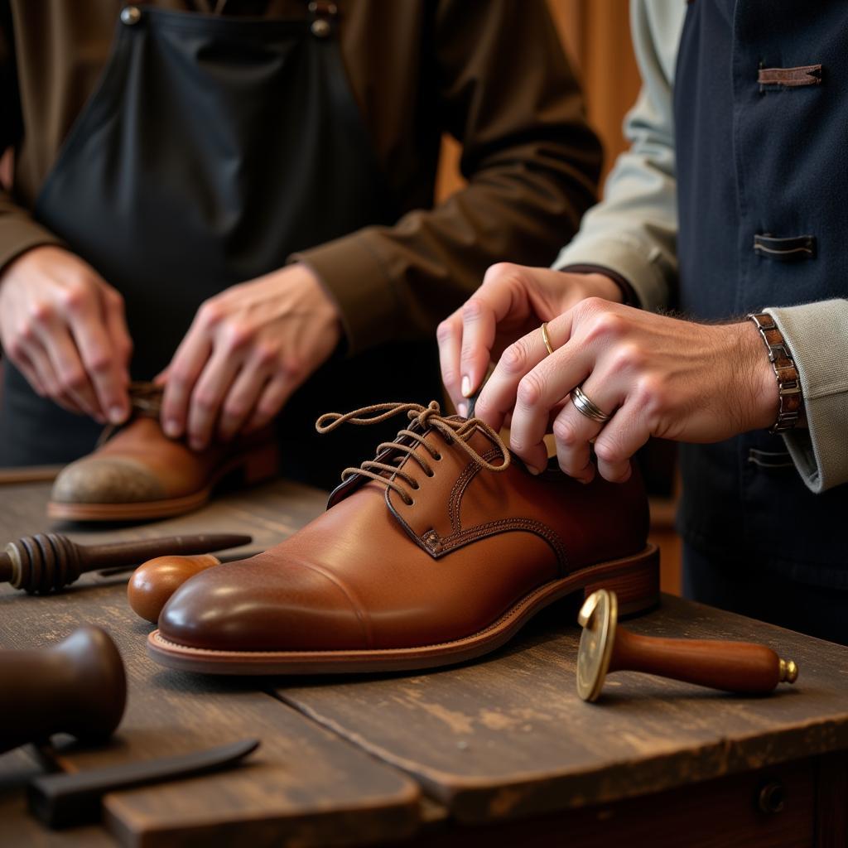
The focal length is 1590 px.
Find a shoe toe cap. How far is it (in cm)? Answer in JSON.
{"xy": [263, 610], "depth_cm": 77.1}
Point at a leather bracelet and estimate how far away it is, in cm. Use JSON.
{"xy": [781, 373], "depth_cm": 85.4}
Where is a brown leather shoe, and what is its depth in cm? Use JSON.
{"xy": [416, 563], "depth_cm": 82.9}
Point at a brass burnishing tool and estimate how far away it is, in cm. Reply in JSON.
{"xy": [670, 657], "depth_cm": 75.9}
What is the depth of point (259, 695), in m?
0.77
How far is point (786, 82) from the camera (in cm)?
94.8
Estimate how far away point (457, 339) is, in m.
0.97
